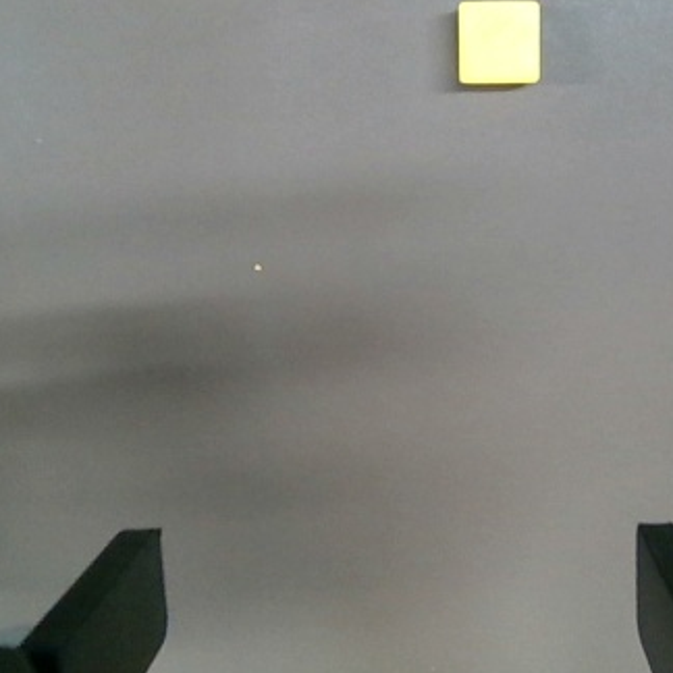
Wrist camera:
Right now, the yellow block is 15.3 inches from the gripper tips.
